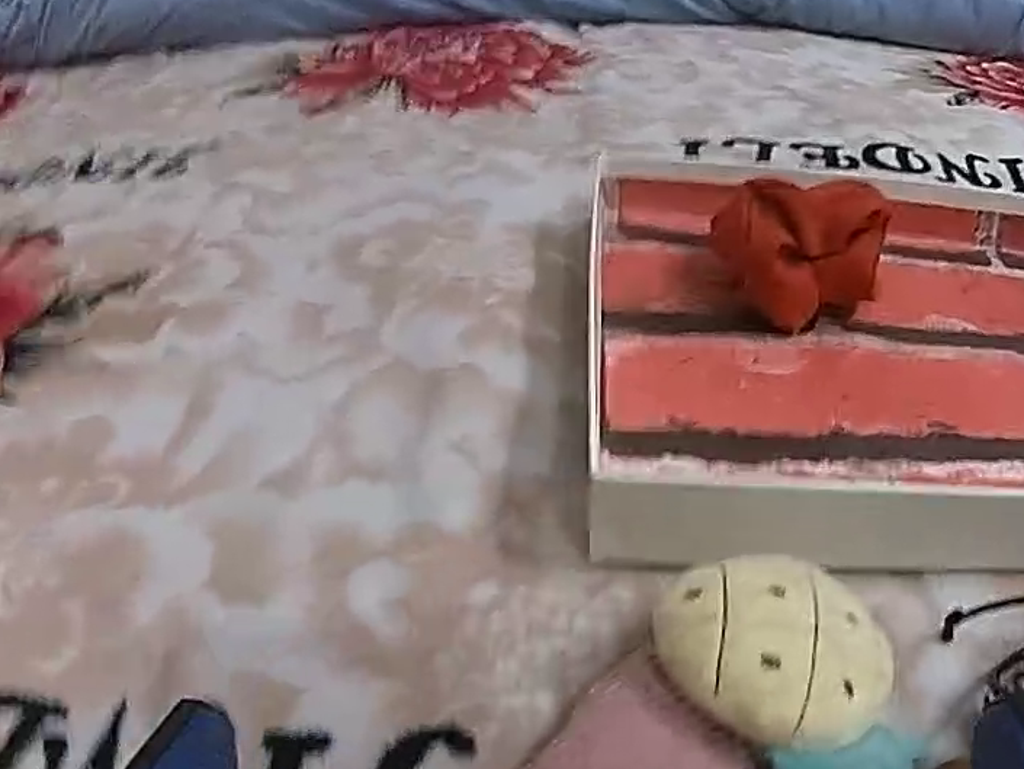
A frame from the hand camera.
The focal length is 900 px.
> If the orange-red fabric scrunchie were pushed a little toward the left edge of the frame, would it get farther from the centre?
No
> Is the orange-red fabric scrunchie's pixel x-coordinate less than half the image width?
No
